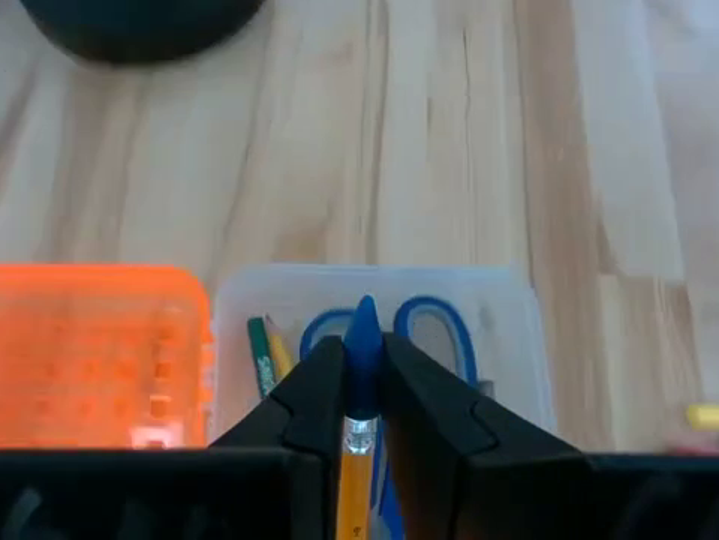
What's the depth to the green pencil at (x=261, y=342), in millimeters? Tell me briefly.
The estimated depth of the green pencil at (x=261, y=342) from the camera is 228 mm.
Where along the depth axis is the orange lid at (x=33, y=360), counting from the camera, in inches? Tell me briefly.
Seen from the camera, the orange lid at (x=33, y=360) lies at a depth of 8.5 in.
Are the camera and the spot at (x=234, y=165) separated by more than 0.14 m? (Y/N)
Y
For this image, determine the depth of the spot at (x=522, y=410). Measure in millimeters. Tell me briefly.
From where the picture was taken, the spot at (x=522, y=410) is about 234 mm away.
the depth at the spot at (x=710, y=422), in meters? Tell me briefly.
Looking through the camera, the spot at (x=710, y=422) is about 0.234 m away.
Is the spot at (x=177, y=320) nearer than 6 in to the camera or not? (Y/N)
N
